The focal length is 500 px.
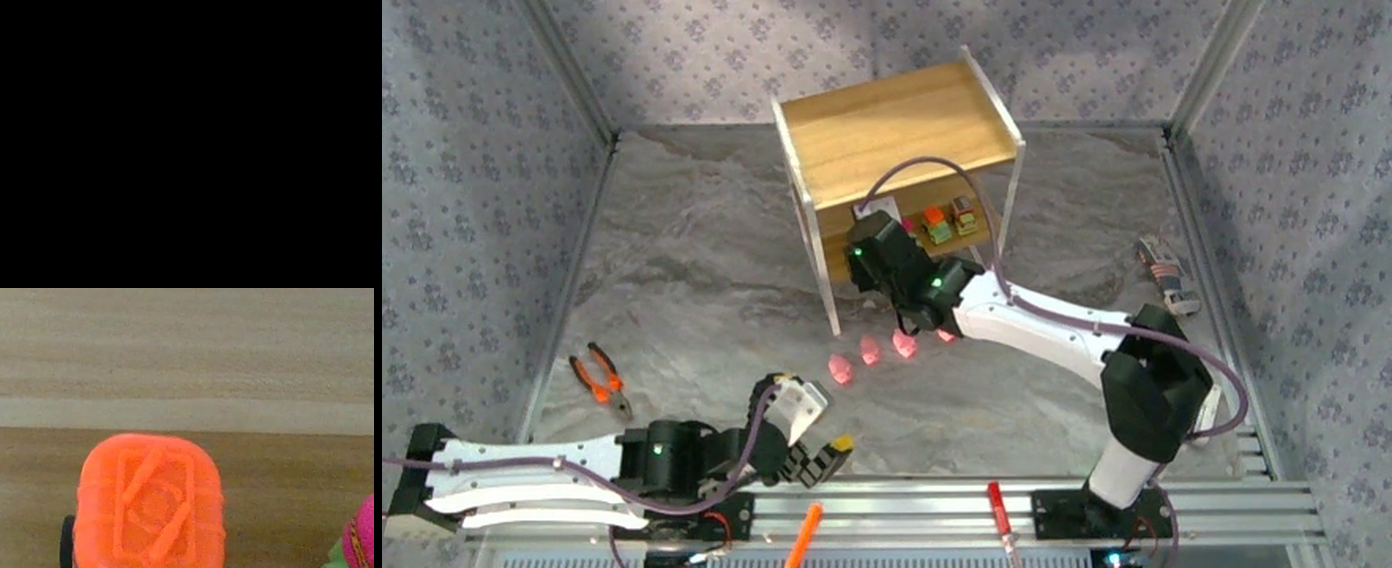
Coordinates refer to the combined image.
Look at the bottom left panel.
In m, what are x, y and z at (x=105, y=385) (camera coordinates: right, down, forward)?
(-0.022, -0.012, 0.133)

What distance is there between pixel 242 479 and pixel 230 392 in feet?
0.082

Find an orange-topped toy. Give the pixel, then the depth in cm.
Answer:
[151, 521], 8.1 cm

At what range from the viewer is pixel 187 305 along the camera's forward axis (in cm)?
14.9

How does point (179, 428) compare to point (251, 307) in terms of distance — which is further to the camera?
point (251, 307)

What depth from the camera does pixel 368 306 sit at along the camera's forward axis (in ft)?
0.506

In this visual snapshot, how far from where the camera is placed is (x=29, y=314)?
5.61 inches

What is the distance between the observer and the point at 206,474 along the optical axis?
8.8 centimetres

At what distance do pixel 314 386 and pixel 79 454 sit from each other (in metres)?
0.066

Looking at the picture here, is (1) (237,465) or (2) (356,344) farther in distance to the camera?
(2) (356,344)

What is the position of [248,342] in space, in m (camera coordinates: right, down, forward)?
(0.017, -0.025, 0.144)

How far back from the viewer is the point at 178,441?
0.294ft

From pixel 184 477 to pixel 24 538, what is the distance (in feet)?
0.159

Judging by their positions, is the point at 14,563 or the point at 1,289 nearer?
the point at 14,563

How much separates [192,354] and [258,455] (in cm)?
3.4

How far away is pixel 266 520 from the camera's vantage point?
0.120m

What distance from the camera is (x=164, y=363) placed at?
0.453 feet

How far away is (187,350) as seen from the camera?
14.1 centimetres
